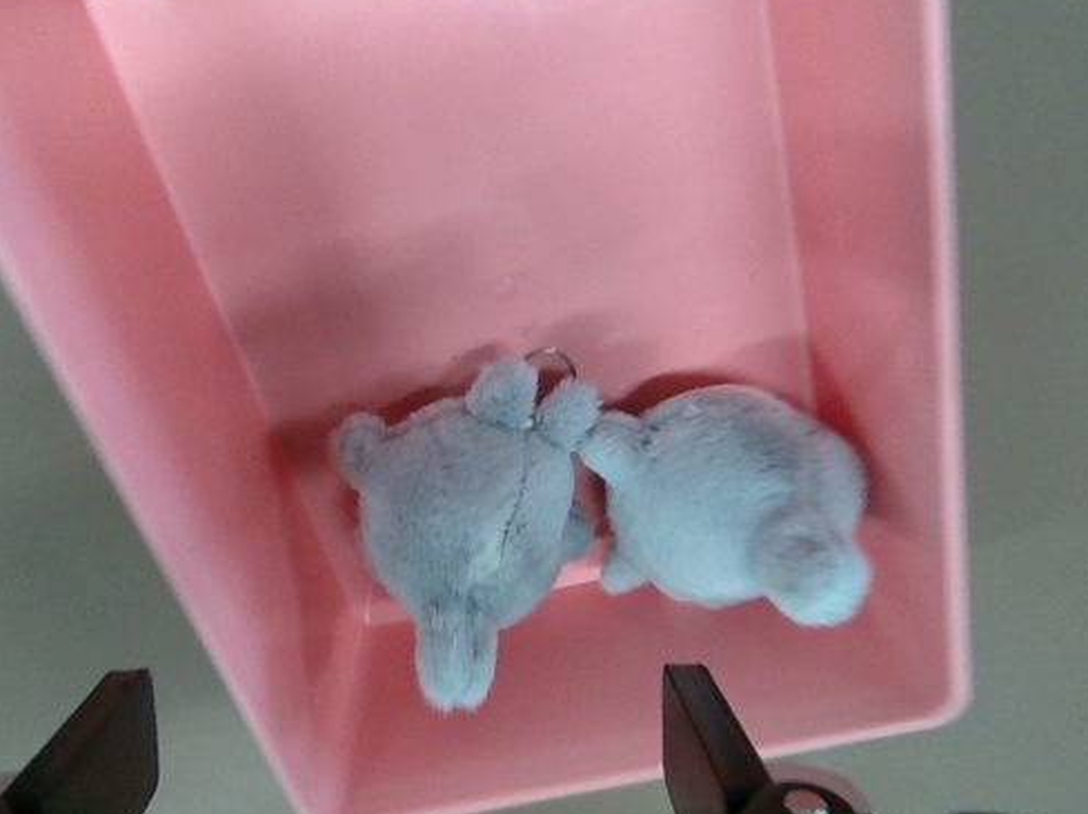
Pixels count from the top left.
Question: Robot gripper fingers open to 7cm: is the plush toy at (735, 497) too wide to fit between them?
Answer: Yes.

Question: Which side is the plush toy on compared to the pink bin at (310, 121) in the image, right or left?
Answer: Right.

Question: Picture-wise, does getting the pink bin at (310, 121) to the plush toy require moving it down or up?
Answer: Down.

